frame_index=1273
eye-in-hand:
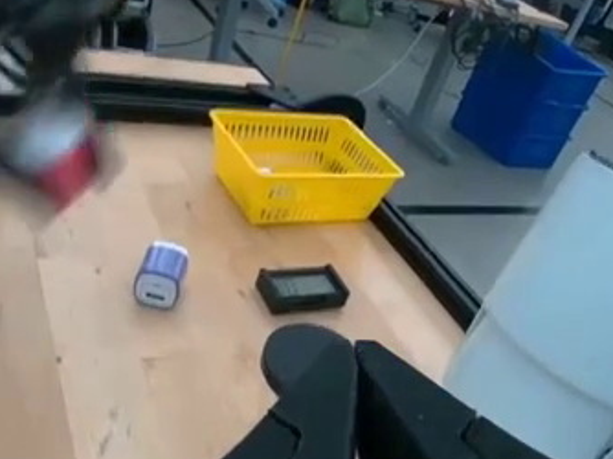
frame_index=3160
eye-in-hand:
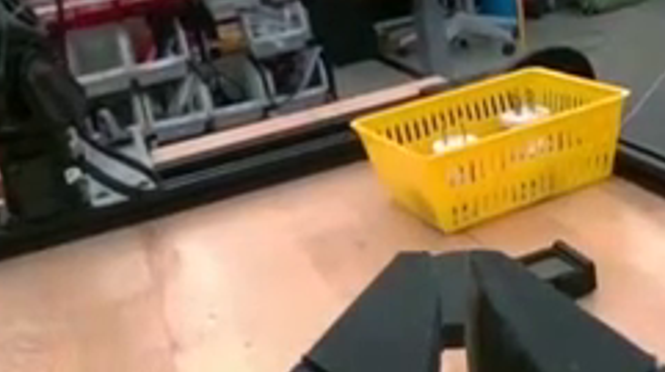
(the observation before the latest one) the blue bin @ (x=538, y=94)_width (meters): 0.59
